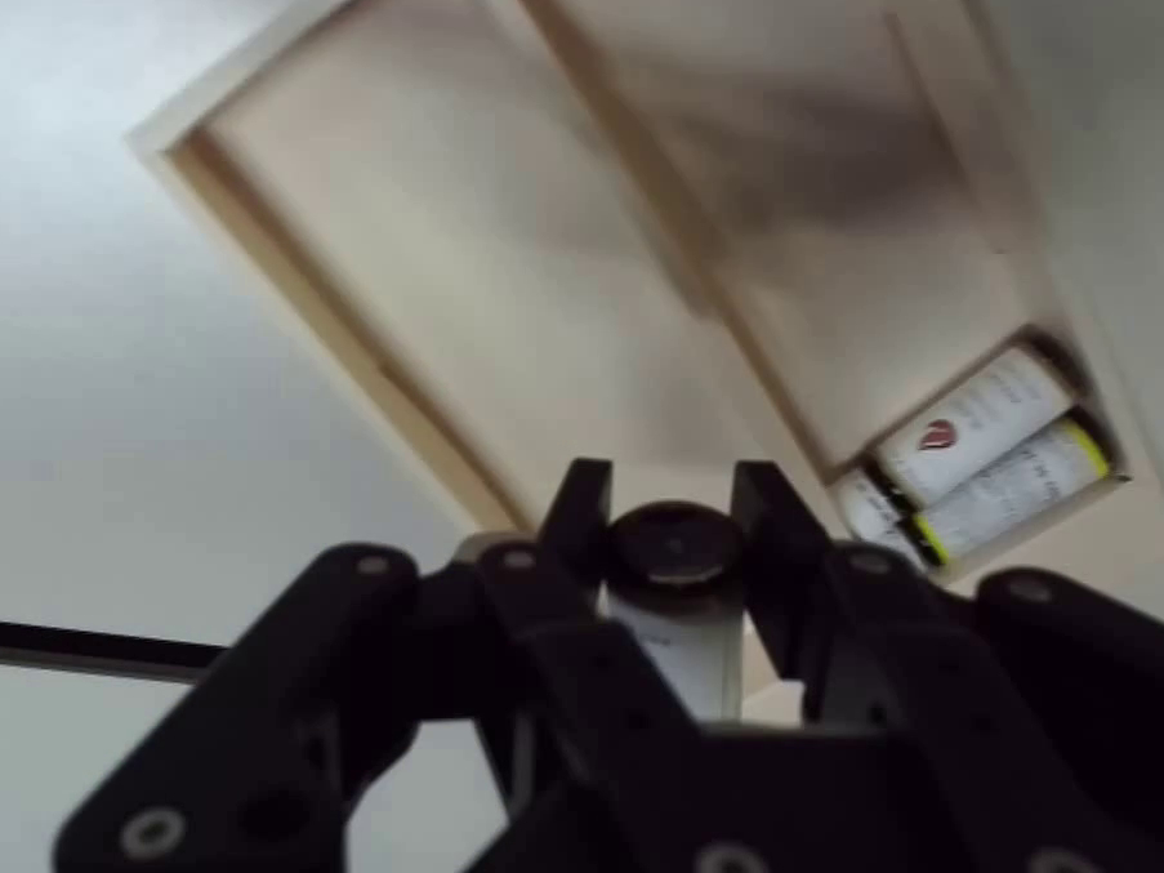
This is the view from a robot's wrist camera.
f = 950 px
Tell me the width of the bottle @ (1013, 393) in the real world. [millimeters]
About 26 millimeters, judging by the image.

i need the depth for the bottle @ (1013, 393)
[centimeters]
Around 28.0 centimeters.

